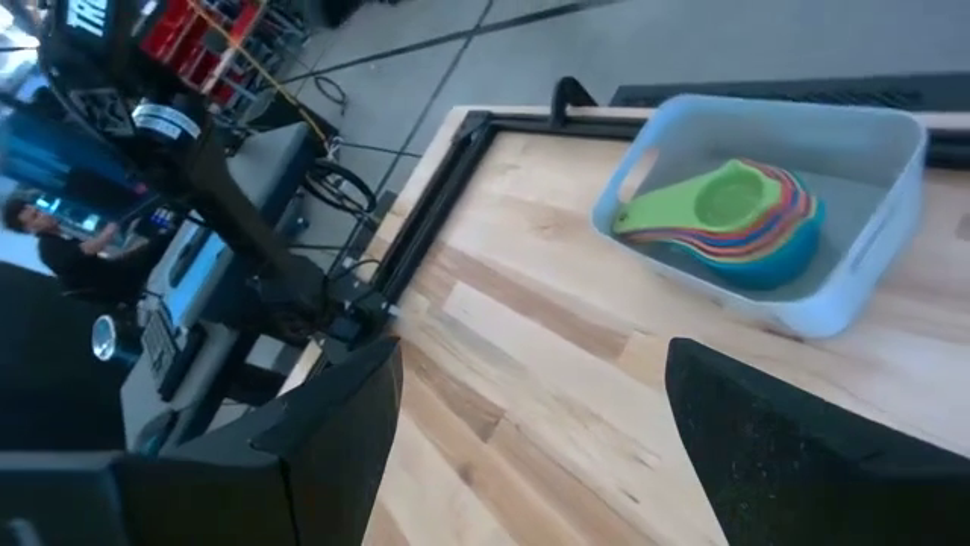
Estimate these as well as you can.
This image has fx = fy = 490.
The basket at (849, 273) is how far from the camera in cm?
29
The basket on the left side of the tool? (Y/N)
N
How far must the arm move sideways so the gripper is aligned with the measuring cups in cm? Positive means right.
+16
